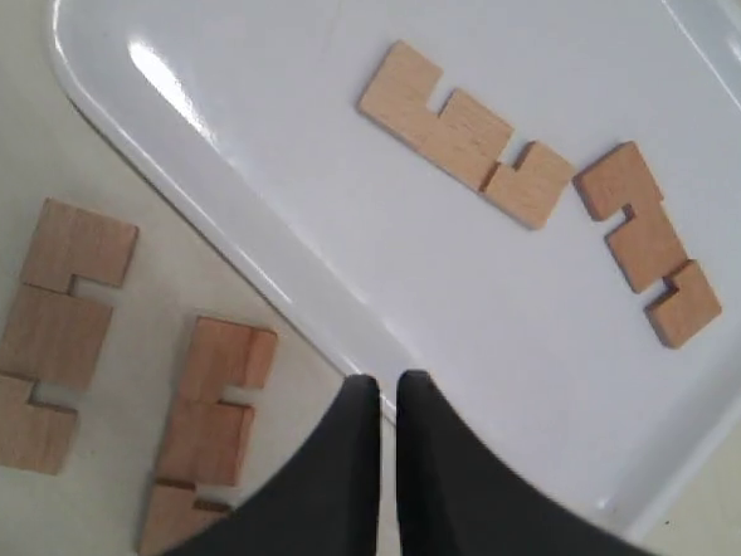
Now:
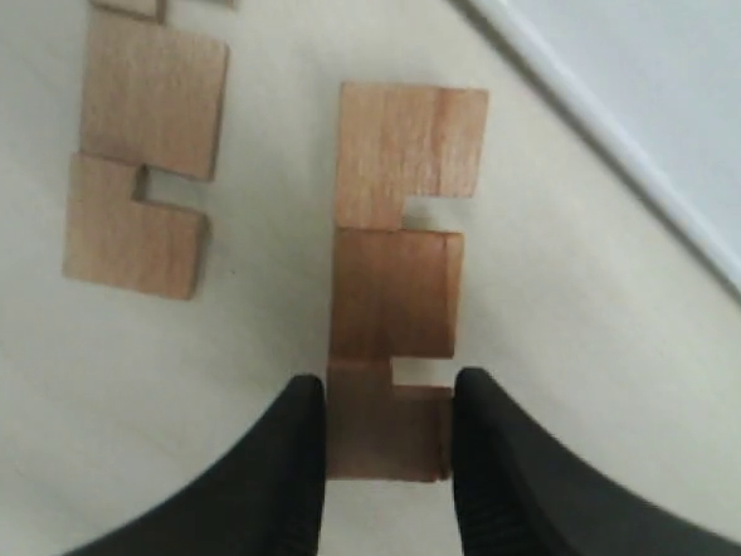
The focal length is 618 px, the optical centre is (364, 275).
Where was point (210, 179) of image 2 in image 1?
[86, 389]
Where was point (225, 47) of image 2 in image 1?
[111, 309]
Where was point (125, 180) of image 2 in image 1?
[23, 390]
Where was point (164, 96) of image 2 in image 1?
[62, 336]
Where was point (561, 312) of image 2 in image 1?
hidden
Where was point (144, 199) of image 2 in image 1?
[34, 402]
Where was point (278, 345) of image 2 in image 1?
[119, 506]
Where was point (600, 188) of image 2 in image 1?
hidden
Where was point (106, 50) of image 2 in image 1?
[26, 307]
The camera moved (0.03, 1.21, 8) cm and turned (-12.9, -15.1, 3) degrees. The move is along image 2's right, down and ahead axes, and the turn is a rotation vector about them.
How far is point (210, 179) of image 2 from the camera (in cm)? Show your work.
Match in image 1: (86, 389)
Lens distortion: small
With the camera's turn undone = (86, 389) rotated by (12.9, 15.1, -3) degrees = (270, 254)
Parallax in y = 254 - 179 = 75 px
Pixels from centre = 254 - 275 = -21 px
Depth = (focal length * move down - pixels from centre * move ahead) / parallax = (618 * 1.21 - (-21) * 8) / 75 = (747.78 - (-168)) / 75 = 915.78 / 75 = 12.2 cm
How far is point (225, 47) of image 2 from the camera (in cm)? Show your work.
Match in image 1: (111, 309)
Lens distortion: small
With the camera's turn undone = (111, 309) rotated by (12.9, 15.1, -3) degrees = (284, 179)
Parallax in y = 179 - 47 = 132 px
Pixels from centre = 179 - 275 = -96 px
Depth = (focal length * move down - pixels from centre * move ahead) / parallax = (618 * 1.21 - (-96) * 8) / 132 = (747.78 - (-768)) / 132 = 1515.78 / 132 = 11.5 cm
